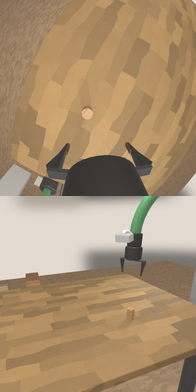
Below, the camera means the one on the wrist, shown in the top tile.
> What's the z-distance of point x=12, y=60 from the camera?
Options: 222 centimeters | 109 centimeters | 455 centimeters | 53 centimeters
109 centimeters
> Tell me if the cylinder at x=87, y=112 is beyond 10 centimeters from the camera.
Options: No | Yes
Yes
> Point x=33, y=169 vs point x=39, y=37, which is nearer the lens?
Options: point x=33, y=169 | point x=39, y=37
point x=33, y=169
